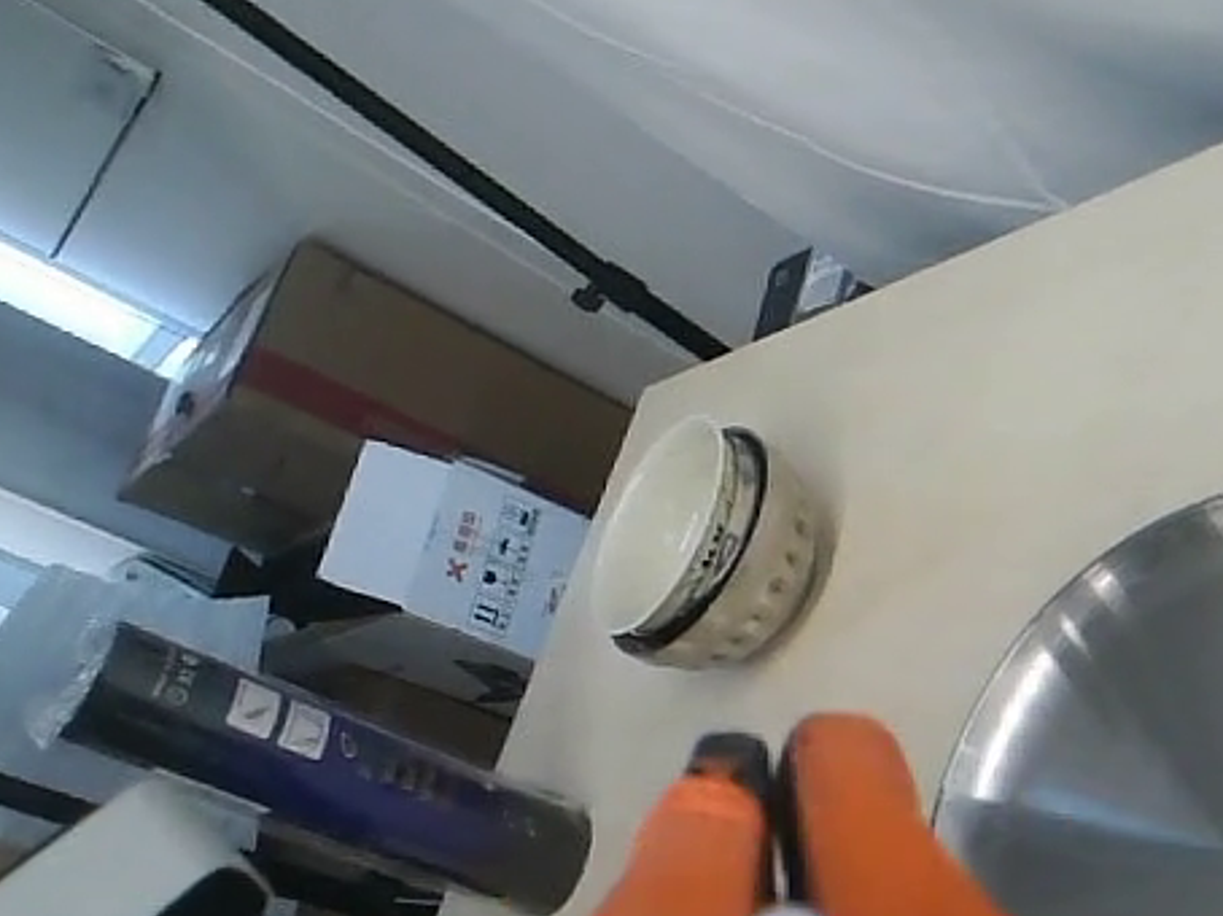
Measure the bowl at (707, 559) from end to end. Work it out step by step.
Physical span ≈ 12.8 cm
Endpoints: (680, 666), (739, 428)
Span in pixels = √((739 - 680)² + (666 - 428)²) = 245 px
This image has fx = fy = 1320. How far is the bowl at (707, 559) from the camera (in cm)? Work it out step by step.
Depth = focal length × physical span / span in pixels = 1320 × 12.8 / 245 = 69.0 cm
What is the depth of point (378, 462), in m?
1.59
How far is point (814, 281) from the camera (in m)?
1.25
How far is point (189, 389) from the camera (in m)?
1.91
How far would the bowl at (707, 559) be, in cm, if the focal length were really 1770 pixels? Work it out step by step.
Depth = focal length × physical span / span in pixels = 1770 × 12.8 / 245 = 92.5 cm
